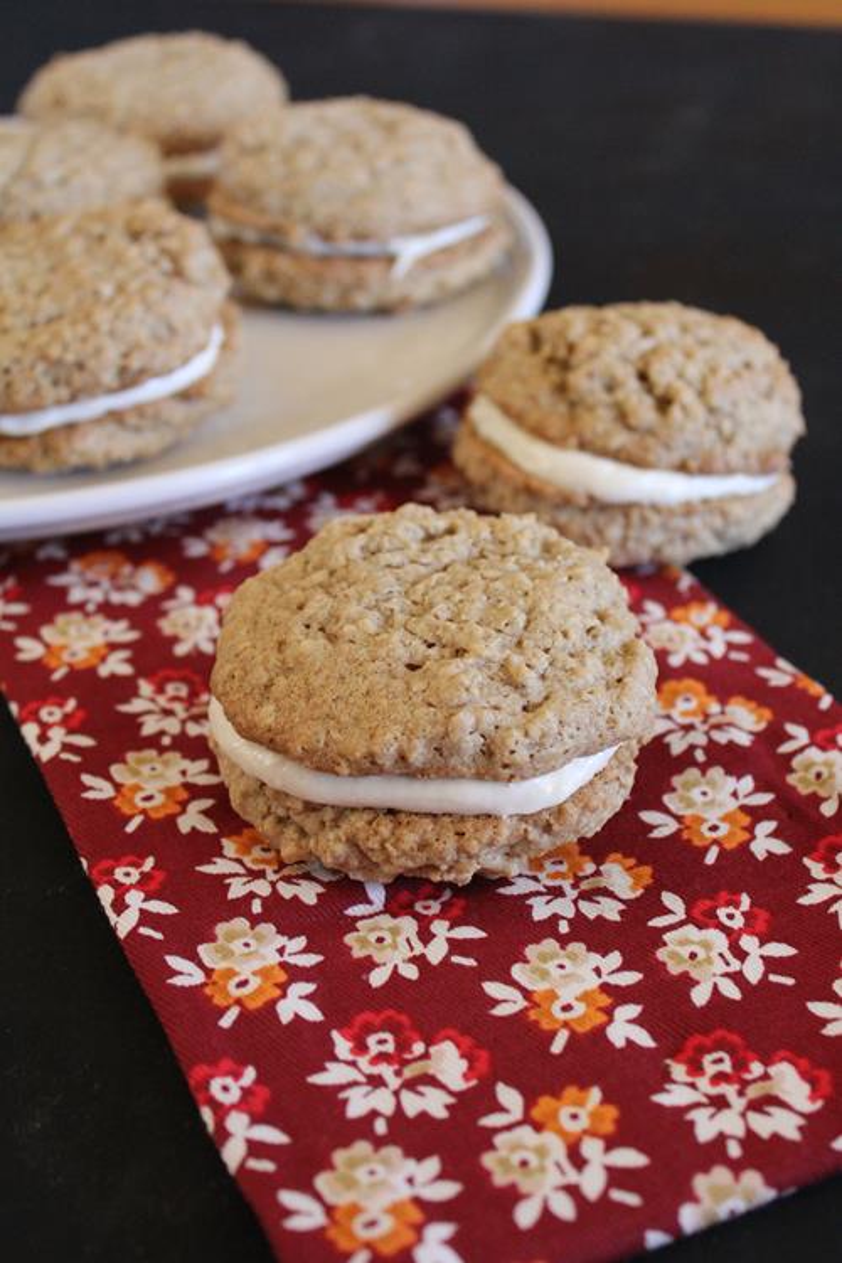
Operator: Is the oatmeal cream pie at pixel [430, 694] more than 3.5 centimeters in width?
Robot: yes
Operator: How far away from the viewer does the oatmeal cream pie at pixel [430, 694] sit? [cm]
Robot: The camera is 36.4 centimeters from the oatmeal cream pie at pixel [430, 694].
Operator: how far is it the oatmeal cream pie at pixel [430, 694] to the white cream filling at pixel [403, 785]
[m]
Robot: They're about 0.016 meters apart.
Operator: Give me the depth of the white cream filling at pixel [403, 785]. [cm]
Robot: Its depth is about 36.4 centimeters.
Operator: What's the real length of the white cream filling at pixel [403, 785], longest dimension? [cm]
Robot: I make the white cream filling at pixel [403, 785] about 6.2 centimeters.
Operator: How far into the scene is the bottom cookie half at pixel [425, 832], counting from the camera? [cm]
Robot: The camera is 36.4 centimeters from the bottom cookie half at pixel [425, 832].
